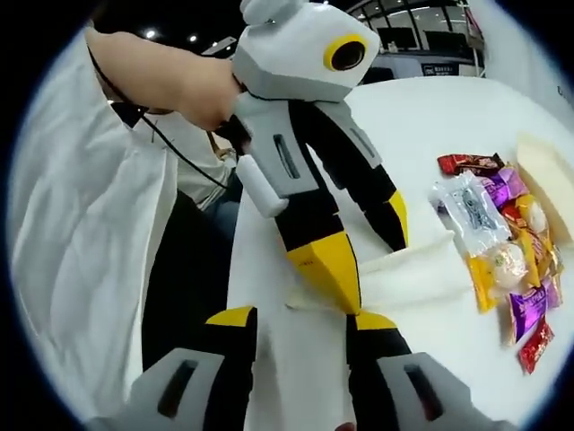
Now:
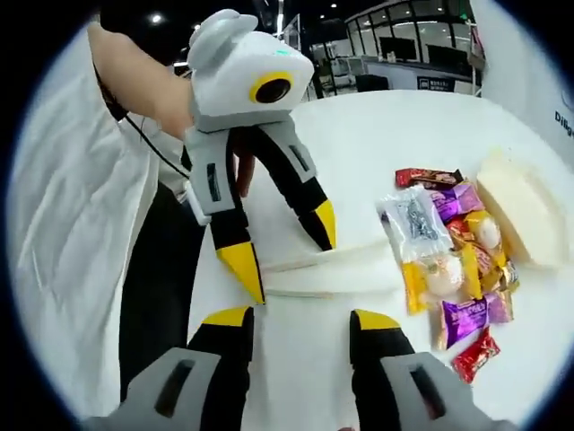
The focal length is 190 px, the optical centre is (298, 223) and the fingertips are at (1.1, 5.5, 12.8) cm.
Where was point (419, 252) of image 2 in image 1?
[483, 244]
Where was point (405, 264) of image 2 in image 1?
[471, 258]
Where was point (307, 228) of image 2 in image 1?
[375, 225]
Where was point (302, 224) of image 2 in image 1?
[369, 220]
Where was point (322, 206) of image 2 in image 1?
[394, 196]
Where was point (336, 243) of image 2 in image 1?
[408, 239]
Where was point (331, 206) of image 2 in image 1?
[400, 197]
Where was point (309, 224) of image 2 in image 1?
[379, 219]
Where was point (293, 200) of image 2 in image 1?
[358, 193]
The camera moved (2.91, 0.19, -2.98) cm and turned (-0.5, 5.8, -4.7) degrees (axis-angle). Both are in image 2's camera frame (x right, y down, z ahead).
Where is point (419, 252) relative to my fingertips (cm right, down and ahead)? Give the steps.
Match in image 1: (483, 244)
Lens distortion: too large to triangulate
Estimated depth ≈ 13.8 cm
Right of the camera ≈ 10.3 cm
Down from the camera ≈ 2.5 cm
From the fingertips = (right, down, depth) - fingertips = (10.3, 2.5, 13.8) - (1.1, 5.5, 12.8) = (9.2, -3.0, 1.0) cm
Would the fingertips close on that exact spot? no
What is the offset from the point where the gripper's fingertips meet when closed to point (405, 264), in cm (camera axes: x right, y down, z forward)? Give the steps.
Match in image 1: (471, 258)
Lens distortion: too large to triangulate
Estimated depth ≈ 14.1 cm
Right of the camera ≈ 9.1 cm
Down from the camera ≈ 3.5 cm
From the fingertips = (right, down, depth) - fingertips = (9.1, 3.5, 14.1) - (1.1, 5.5, 12.8) = (8.0, -2.0, 1.3) cm
Would the fingertips close on that exact spot? no
